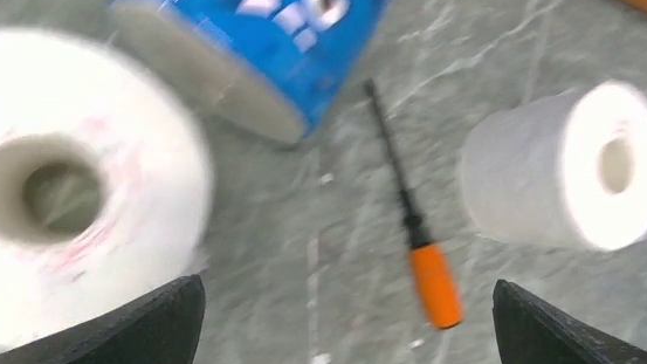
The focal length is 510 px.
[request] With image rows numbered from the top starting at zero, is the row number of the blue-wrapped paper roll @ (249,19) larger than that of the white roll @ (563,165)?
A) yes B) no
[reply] B
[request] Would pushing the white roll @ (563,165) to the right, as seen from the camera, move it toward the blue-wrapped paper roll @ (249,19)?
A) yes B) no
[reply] B
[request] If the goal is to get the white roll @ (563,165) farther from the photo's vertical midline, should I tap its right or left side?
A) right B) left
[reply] B
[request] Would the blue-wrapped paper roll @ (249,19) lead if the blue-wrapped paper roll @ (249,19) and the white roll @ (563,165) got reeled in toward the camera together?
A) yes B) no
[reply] A
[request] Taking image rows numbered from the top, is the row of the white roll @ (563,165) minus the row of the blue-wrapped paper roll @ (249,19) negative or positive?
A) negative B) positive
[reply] B
